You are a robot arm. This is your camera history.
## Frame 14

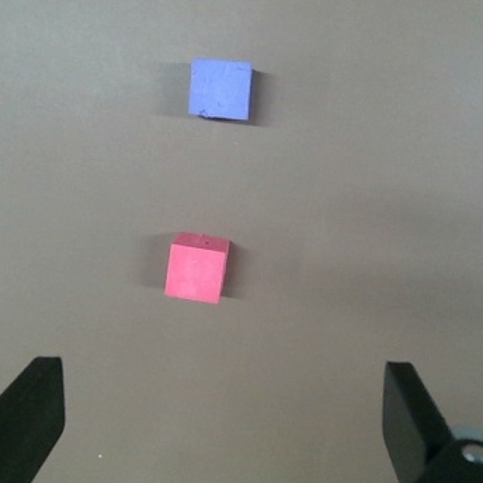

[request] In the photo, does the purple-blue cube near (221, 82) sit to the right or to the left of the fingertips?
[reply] left
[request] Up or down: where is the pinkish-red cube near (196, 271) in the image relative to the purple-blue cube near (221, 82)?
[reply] down
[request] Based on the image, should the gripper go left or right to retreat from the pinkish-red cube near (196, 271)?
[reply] right
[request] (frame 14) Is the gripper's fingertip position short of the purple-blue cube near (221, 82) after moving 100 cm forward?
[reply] no
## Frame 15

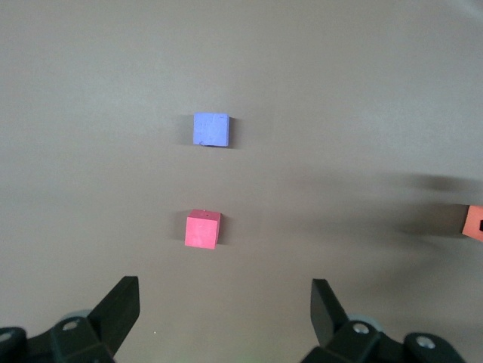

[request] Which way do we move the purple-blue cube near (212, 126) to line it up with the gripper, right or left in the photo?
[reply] right
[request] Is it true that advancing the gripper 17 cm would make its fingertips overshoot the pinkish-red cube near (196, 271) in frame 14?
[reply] no
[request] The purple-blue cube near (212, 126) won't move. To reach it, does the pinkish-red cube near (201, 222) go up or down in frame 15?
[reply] up
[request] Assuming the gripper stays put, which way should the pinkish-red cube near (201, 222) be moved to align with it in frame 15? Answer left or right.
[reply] right
